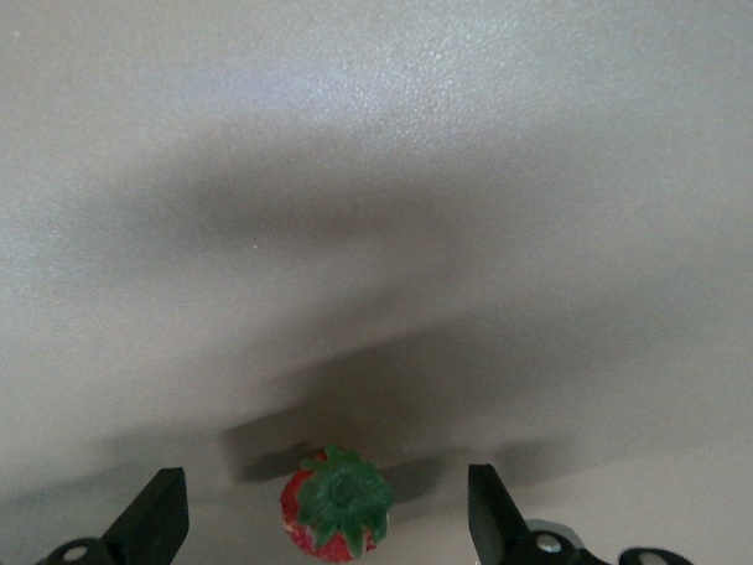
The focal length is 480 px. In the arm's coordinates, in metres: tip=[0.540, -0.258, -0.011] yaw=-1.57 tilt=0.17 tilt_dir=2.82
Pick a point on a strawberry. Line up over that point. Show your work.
Strawberry: at (336, 501)
Spot straight below the gripper: (328, 473)
Offset right in the picture: about 0.005 m
Offset up in the picture: about 0.008 m, after correcting for the viewing angle (in raw pixels, the point is below the landing spot)
Picture right, in the arm's axes = (cos(yaw), sin(yaw)) = (cos(-1.57), sin(-1.57)) = (0.001, -1.000)
Picture up, in the arm's axes = (-sin(yaw), cos(yaw)) = (1.000, 0.001)
Move = offset right * picture right + offset up * picture up = 0.005 * (0.001, -1.000) + 0.008 * (1.000, 0.001) = (0.008, -0.005) m
New position = tip + move = (0.540, -0.258) + (0.008, -0.005) = (0.548, -0.263) m
Distance to move = sqrt(0.008^2 + (-0.005)^2) = 0.009 m
Already lined up (within 0.02 m)? 0.009 < 0.02, so yes
